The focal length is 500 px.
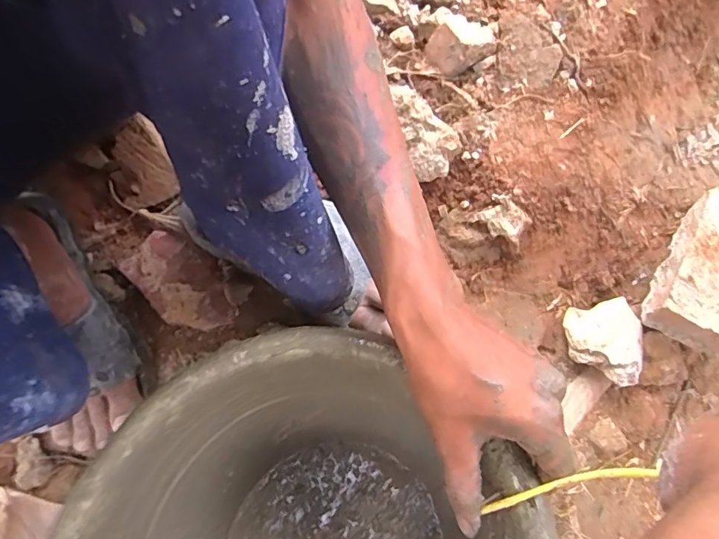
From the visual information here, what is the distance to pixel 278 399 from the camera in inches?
15.56

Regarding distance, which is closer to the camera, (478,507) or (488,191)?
(478,507)

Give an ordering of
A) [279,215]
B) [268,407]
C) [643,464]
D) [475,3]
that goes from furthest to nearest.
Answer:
[475,3], [643,464], [268,407], [279,215]

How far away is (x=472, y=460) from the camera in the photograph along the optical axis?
0.30 m

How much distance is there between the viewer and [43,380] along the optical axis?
373 mm

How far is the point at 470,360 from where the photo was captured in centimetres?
28.6

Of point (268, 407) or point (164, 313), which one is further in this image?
point (164, 313)

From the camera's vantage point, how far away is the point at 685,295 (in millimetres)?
419

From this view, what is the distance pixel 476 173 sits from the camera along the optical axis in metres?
0.48

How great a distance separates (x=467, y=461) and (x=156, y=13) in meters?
0.27

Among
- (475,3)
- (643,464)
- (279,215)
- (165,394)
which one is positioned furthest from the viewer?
(475,3)

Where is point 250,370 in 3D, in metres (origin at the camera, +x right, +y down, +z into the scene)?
(-0.071, 0.068, 0.349)

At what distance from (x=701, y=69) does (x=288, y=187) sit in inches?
23.04

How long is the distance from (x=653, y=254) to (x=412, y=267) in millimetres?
352

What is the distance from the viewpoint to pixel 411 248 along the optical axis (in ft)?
1.00

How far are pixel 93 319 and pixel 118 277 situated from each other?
0.08 m

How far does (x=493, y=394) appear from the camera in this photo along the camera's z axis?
0.27 m

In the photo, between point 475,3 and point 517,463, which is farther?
point 475,3

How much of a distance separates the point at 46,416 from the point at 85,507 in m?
0.09

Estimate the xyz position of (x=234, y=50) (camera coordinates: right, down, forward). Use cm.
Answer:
(-4.8, -8.6, 20.0)

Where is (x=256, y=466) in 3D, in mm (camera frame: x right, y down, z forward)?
(-88, 173, 460)

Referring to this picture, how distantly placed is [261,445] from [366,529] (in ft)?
0.41

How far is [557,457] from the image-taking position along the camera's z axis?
0.28 meters
